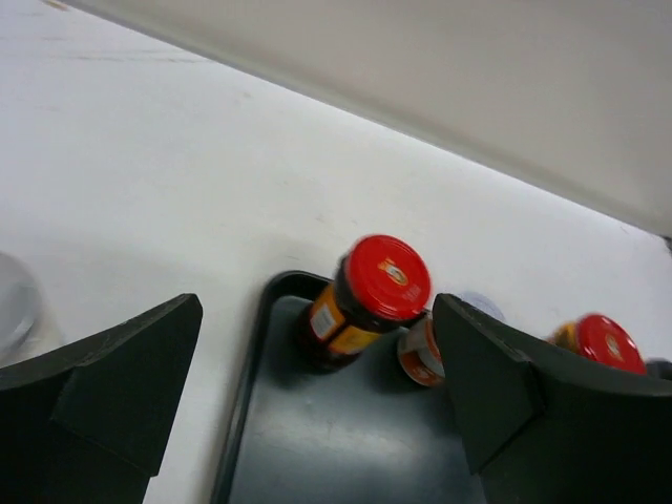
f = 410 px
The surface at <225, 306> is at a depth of 37.5 cm.
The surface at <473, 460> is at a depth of 11.0 cm.
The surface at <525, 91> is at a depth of 57.0 cm.
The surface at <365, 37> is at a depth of 52.8 cm.
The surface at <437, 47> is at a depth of 53.2 cm.
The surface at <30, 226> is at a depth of 34.6 cm.
